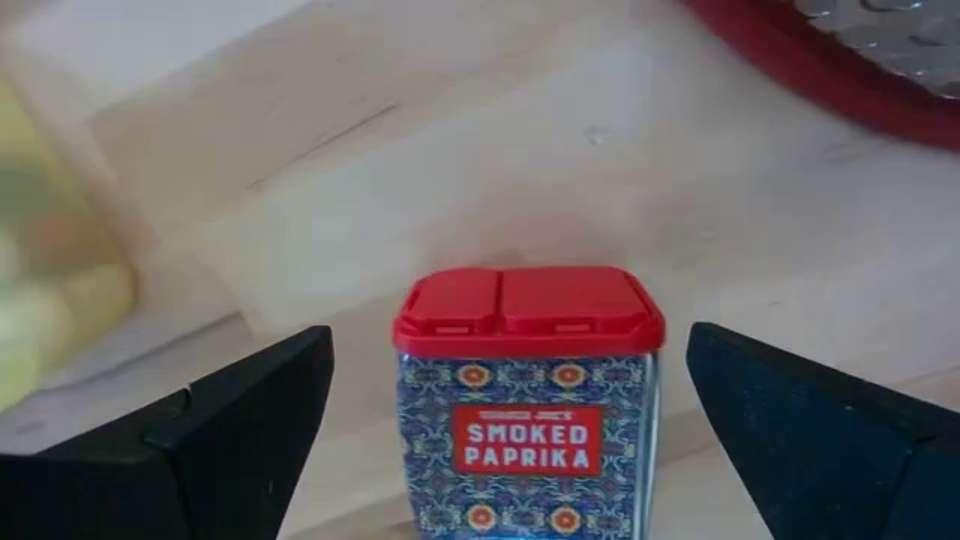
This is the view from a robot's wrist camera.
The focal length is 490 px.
Prompt: The gripper should point straight at the tin @ x=528, y=398. How far must it move in each in-plane direction?
Response: Right: 0.1 in / down: 0.7 in

